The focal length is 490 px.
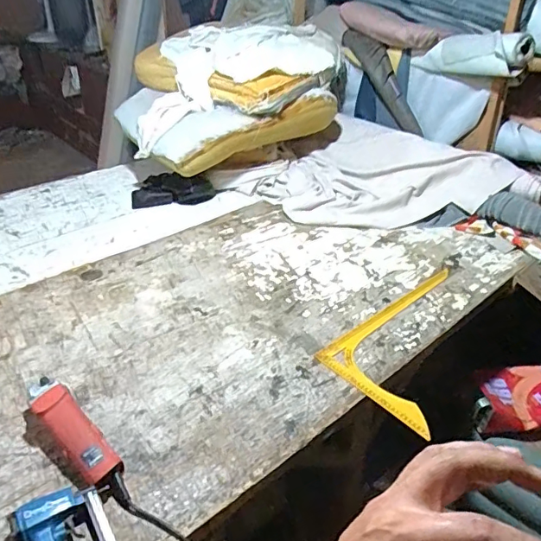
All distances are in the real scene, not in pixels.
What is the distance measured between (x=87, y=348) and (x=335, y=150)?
1.15 m

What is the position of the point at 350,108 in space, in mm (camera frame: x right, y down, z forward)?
(314, -635, 1938)

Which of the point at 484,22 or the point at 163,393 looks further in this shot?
the point at 484,22

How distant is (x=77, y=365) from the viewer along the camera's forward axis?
1.06 m

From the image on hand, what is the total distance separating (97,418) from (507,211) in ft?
4.22

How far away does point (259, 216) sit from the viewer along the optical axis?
5.349 ft

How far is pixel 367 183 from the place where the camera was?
1.70 m

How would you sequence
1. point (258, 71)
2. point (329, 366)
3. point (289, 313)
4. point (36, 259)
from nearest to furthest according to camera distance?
point (329, 366) < point (289, 313) < point (36, 259) < point (258, 71)

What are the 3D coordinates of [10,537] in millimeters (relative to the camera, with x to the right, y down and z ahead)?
(-384, 395, 729)

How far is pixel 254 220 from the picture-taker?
1.60 metres

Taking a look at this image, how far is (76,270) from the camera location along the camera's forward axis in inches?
53.57

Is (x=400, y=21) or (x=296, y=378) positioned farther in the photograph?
(x=400, y=21)

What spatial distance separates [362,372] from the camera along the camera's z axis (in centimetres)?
104.2

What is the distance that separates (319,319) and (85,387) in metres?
0.54

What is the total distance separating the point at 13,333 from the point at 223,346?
49.2 cm

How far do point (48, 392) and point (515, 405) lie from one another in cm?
115.6

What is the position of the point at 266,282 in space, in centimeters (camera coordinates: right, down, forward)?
(-1.0, 3.2, 133.2)

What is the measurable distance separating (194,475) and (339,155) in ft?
4.21

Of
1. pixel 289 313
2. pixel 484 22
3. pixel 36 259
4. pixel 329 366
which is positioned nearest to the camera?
pixel 329 366

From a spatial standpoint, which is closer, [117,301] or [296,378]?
[296,378]

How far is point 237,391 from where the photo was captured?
1.00 meters

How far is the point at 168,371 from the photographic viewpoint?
1044 millimetres

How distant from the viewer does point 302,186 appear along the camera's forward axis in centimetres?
173.1
